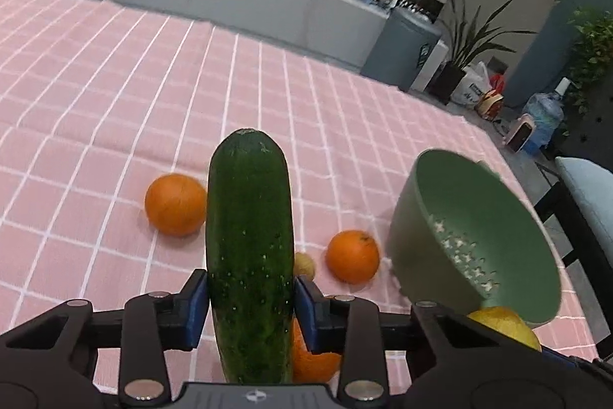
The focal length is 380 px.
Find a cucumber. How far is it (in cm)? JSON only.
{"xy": [250, 257], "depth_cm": 12.7}
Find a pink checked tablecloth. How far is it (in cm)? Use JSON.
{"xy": [28, 97], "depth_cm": 31.6}
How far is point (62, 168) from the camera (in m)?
0.274
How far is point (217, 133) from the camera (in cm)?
36.6
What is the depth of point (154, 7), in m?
1.510
